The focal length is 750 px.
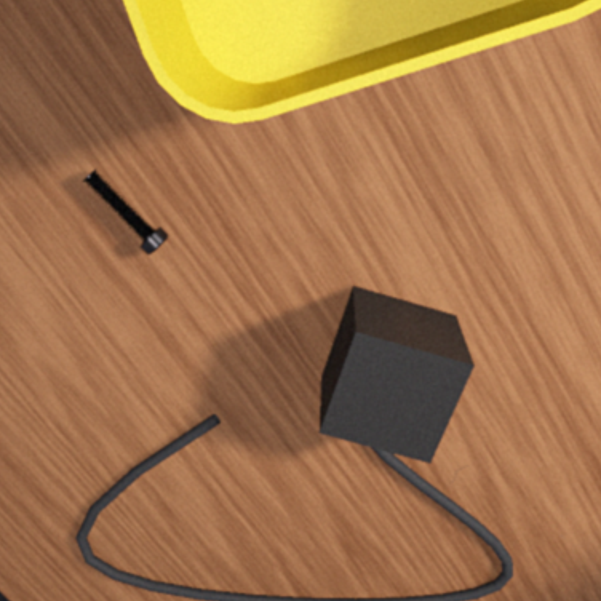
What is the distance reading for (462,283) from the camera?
0.241 meters

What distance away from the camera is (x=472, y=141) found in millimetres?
223

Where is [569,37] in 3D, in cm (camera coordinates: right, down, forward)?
(7.4, -7.3, 21.1)

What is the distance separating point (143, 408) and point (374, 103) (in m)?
0.131

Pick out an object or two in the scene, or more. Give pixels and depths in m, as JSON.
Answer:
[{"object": "bolt", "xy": [128, 214], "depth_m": 0.229}, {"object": "cube", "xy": [394, 374], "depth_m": 0.215}]

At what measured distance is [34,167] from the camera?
0.759 feet

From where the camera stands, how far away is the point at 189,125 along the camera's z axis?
8.85 inches

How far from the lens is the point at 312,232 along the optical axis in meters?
0.236

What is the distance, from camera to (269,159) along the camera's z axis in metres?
0.228

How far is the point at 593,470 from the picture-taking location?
0.266 m

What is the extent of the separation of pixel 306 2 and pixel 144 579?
219 millimetres

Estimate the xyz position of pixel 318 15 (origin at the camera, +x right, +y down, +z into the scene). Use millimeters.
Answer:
(5, -78, 209)

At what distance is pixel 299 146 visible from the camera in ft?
0.741
